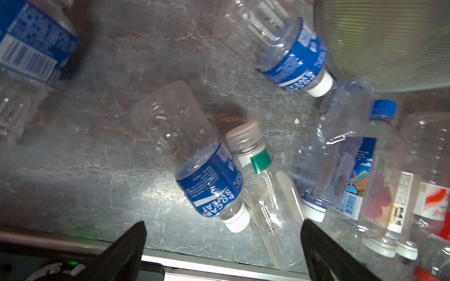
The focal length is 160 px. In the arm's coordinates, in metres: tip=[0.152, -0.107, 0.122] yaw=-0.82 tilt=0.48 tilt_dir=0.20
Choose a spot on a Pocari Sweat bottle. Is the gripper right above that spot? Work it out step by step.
Pocari Sweat bottle: at (209, 179)
Spot straight below the gripper: (208, 193)
Gap right in the picture ≈ 0.002 m
Gap up in the picture ≈ 0.012 m
Picture right, in the arm's axes = (cos(yaw), sin(yaw)) = (cos(-0.82), sin(-0.82)) = (0.682, -0.731)
Picture up, in the arm's axes = (-sin(yaw), cos(yaw)) = (0.731, 0.682)
Move = gap right × picture right + gap up × picture up = 0.002 × (0.682, -0.731) + 0.012 × (0.731, 0.682) = (0.010, 0.007) m
New position = tip + move = (0.152, -0.107) + (0.010, 0.007) = (0.162, -0.100) m
Length of the move = √(0.010² + 0.007²) = 0.012 m
Lined up (within 0.02 m)? 0.012 < 0.02, so yes
